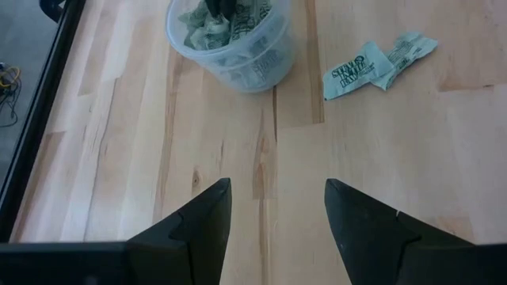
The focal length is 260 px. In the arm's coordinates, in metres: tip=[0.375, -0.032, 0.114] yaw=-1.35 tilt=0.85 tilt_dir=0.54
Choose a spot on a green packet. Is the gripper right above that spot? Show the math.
Green packet: pixel (370, 66)
Where the gripper would land: (314, 226)
Error right in the picture ~ 0.062 m
Error up in the picture ~ 0.121 m
Picture right, in the arm's axes = (cos(yaw), sin(yaw)) = (cos(-1.35), sin(-1.35)) = (0.219, -0.976)
Picture up, in the arm's axes = (-sin(yaw), cos(yaw)) = (0.976, 0.219)
Move = error right * picture right + error up * picture up = 0.062 * (0.219, -0.976) + 0.121 * (0.976, 0.219) = (0.132, -0.034) m
Target = tip + move = (0.375, -0.032) + (0.132, -0.034) = (0.507, -0.066) m
Length of the move = sqrt(0.132**2 + (-0.034)**2) = 0.136 m
Lined up (within 0.02 m)? 0.136 >= 0.02, so no
